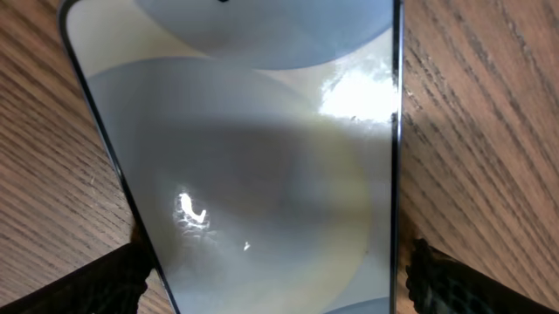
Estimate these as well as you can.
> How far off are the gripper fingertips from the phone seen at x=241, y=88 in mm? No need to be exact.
Roughly 57 mm.
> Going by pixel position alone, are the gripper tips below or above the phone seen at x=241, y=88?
Below.
